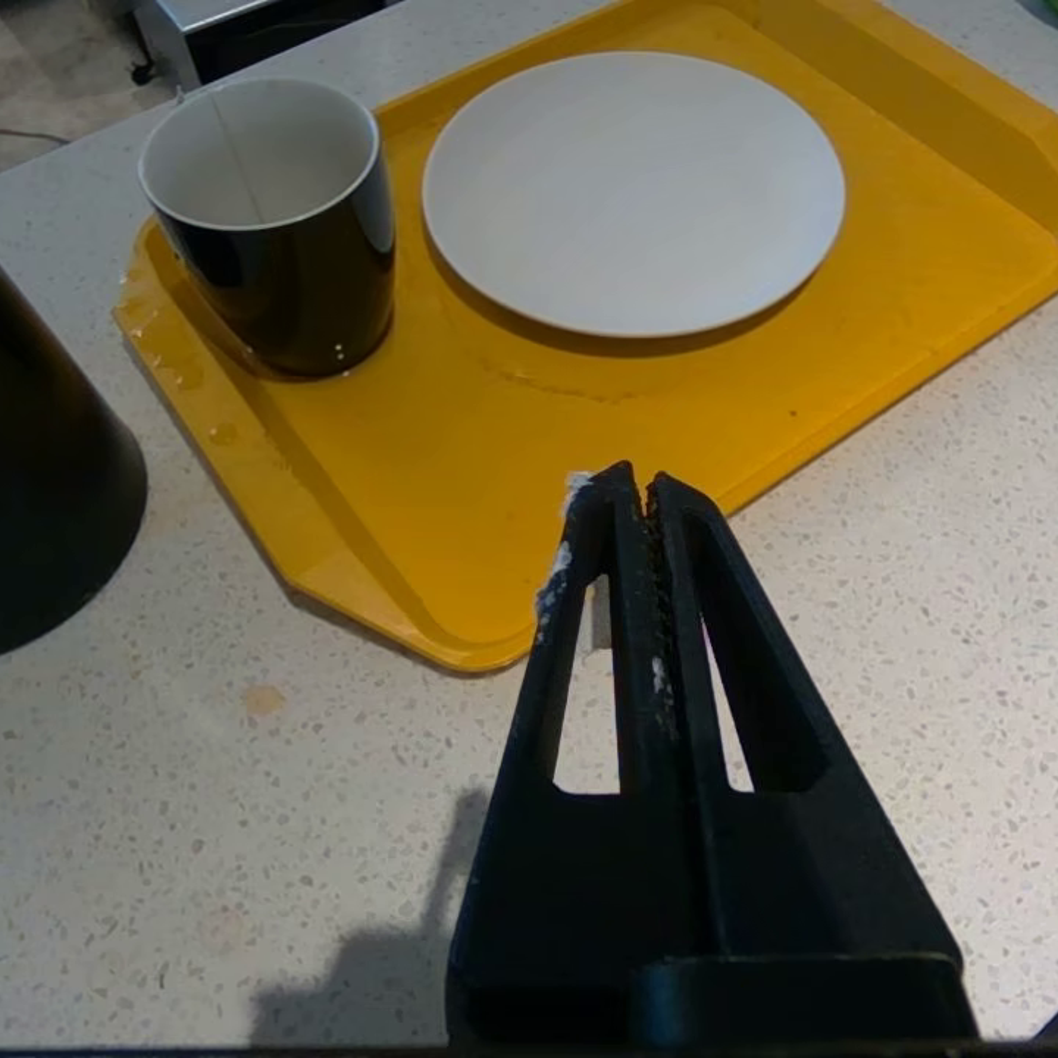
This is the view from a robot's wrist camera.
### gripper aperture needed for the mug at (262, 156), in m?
Around 0.087 m

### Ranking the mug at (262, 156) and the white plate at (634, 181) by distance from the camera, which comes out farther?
The white plate

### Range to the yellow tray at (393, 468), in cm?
Around 41.6 cm

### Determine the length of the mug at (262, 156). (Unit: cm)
Around 12.2 cm

